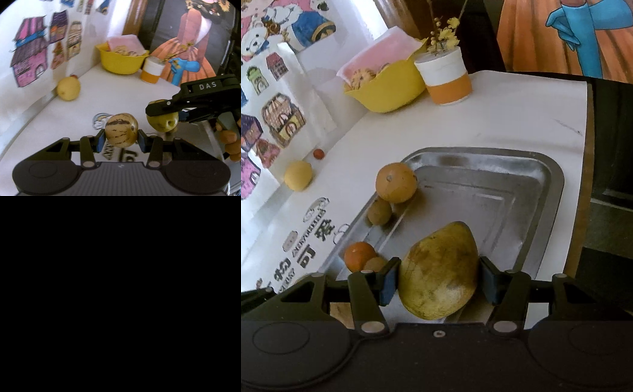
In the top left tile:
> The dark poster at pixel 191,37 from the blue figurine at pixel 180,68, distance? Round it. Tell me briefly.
Estimated: 25 cm.
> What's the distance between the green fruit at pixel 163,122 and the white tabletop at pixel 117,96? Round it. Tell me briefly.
19 cm or so.
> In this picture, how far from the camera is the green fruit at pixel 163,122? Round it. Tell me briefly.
Approximately 15 cm.
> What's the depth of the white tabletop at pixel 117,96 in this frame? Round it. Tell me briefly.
That's 32 cm.
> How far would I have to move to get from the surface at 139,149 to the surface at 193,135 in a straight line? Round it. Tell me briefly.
About 18 cm, straight-line.
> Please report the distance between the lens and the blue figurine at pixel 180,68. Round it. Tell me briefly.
Roughly 70 cm.
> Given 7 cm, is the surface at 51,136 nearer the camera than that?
no
